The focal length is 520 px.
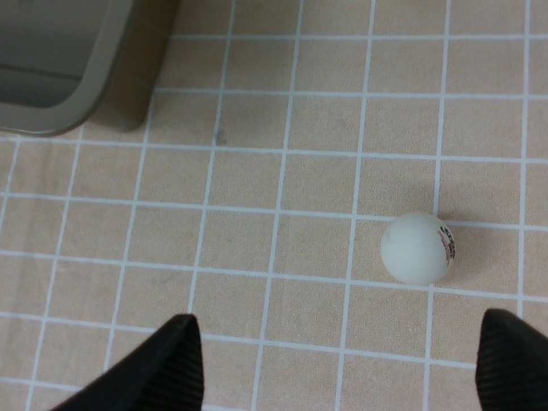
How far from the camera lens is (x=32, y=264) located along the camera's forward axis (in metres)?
0.35

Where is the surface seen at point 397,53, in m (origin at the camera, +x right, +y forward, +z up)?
(0.078, 0.324, 0.096)

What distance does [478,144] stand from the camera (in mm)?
299

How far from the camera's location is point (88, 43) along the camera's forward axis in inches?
15.01

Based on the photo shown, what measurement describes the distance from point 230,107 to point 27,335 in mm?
195

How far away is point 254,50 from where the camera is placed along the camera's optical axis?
0.35 metres

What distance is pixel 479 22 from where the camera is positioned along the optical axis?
0.32m

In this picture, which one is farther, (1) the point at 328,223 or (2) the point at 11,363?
(2) the point at 11,363

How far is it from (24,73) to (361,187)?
25.6cm

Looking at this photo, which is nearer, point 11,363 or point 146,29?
point 146,29

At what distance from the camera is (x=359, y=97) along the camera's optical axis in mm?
324

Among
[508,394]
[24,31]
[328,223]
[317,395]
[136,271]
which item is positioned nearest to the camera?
[508,394]

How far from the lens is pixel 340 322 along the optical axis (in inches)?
11.68

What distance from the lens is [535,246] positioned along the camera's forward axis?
279 millimetres

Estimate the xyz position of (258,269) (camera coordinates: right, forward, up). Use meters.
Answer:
(-0.009, 0.316, -0.039)

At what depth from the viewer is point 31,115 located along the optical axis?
0.27 meters

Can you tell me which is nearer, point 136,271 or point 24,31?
point 136,271

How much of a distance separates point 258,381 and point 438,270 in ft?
0.40

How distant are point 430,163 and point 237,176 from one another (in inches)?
4.73

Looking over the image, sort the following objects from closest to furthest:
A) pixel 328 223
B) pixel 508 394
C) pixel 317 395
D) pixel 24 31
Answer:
pixel 508 394 → pixel 317 395 → pixel 328 223 → pixel 24 31

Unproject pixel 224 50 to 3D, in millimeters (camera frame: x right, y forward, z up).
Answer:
(-33, 355, 104)

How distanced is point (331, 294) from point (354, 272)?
0.02m

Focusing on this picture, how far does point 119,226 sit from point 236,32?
0.492ft
